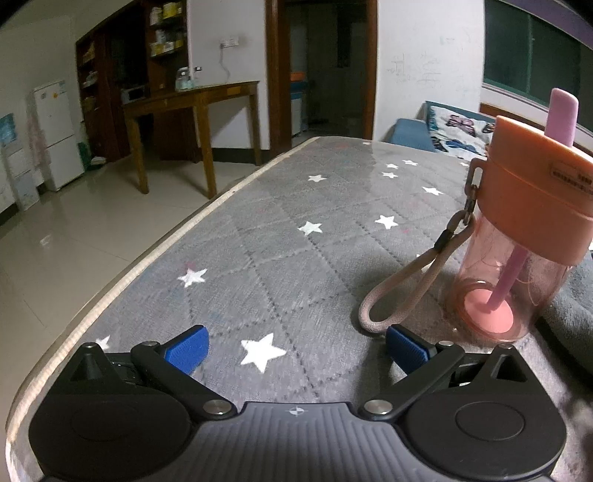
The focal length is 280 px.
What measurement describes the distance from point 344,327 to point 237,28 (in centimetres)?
239.5

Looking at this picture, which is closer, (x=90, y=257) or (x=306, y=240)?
(x=306, y=240)

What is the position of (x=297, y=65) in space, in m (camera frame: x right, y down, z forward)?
(-0.032, -2.576, 2.933)

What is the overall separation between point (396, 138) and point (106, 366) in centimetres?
125.5

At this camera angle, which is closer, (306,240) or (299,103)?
(306,240)

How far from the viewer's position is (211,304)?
171mm

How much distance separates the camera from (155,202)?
1750 millimetres

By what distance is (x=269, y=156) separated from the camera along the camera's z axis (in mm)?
2168

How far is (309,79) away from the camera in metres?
3.256

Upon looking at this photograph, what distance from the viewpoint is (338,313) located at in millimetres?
165

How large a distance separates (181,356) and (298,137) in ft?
10.637

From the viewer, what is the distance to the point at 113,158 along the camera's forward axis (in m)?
2.790

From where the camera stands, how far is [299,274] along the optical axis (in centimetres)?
19.3

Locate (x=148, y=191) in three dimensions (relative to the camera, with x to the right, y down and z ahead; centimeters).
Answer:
(-119.9, -56.3, 190.4)

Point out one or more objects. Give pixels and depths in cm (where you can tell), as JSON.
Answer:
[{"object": "lilac straw", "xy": [562, 111]}, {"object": "grey star-print tablecloth", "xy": [296, 241], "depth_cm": 22.6}, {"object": "pink cup", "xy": [519, 241], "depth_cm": 9.9}]

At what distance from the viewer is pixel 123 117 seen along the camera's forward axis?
264.8cm

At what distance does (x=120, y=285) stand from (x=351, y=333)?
0.171 m

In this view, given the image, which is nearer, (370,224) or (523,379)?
(523,379)
